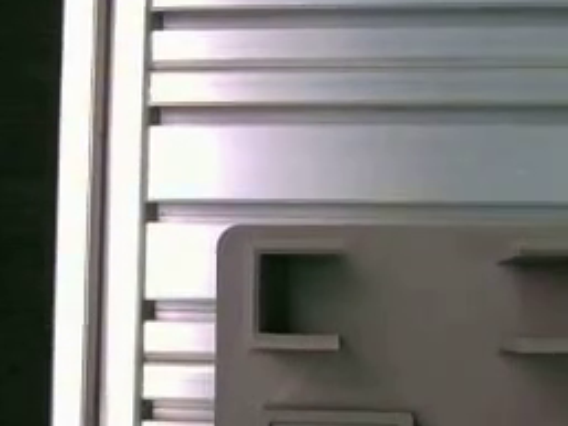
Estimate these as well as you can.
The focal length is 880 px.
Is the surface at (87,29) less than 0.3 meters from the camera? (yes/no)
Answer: No
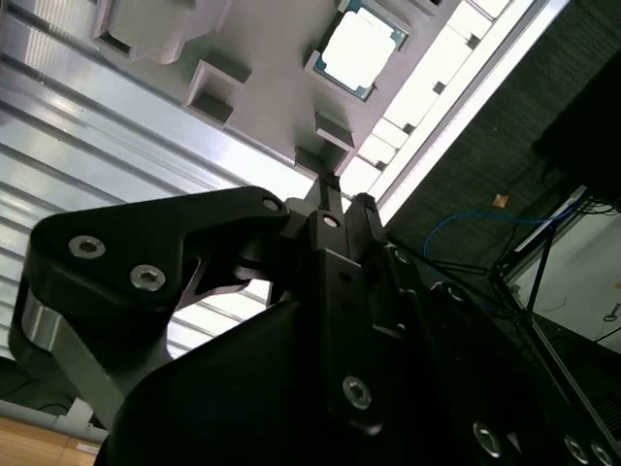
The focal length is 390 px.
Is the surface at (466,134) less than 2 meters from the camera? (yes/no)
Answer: Yes
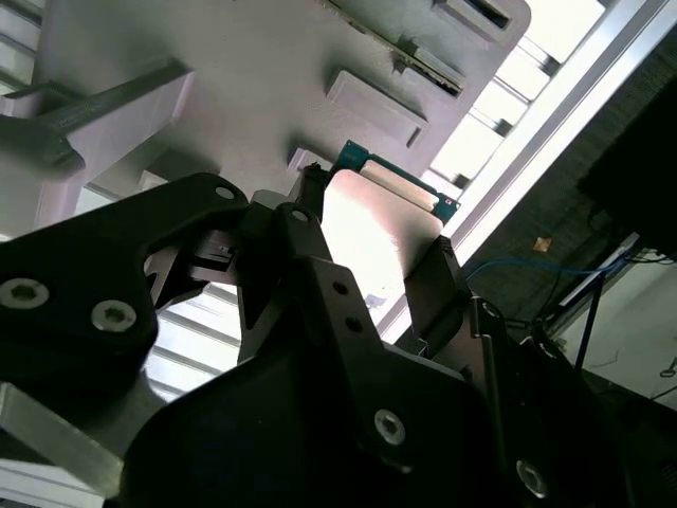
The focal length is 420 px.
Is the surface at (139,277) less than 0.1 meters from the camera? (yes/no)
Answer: Yes
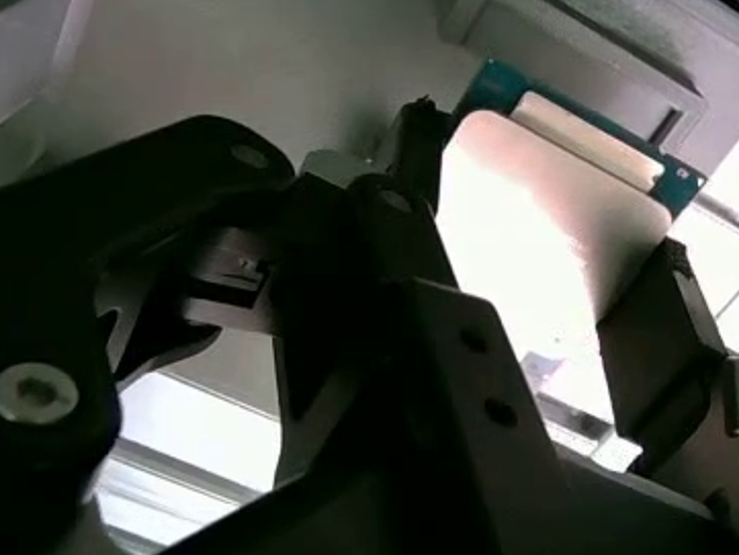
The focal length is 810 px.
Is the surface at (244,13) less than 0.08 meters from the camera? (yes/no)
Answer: No
